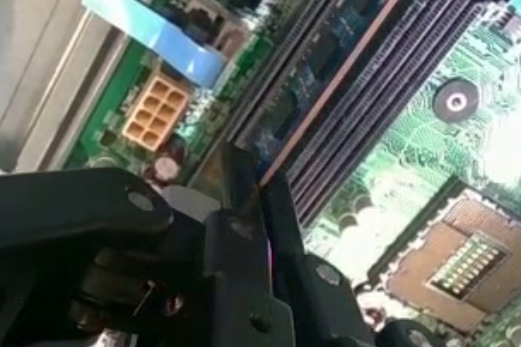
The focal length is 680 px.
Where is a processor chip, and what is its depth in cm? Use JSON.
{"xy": [472, 257], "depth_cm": 20.0}
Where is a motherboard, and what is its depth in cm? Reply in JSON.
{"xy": [484, 12], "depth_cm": 16.4}
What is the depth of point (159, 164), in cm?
17.2
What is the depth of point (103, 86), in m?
0.176
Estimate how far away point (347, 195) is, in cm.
19.1
